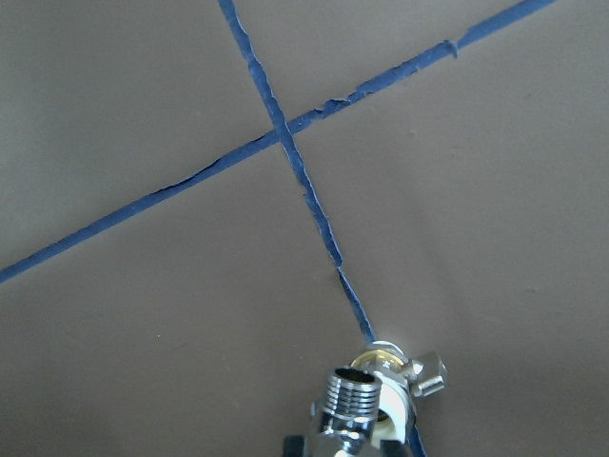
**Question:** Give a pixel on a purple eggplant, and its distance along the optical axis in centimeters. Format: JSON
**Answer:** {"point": null, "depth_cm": null}

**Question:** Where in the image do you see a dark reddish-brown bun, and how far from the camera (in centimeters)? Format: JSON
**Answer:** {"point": null, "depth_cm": null}

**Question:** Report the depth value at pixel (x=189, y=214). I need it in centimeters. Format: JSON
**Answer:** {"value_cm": 33.7}

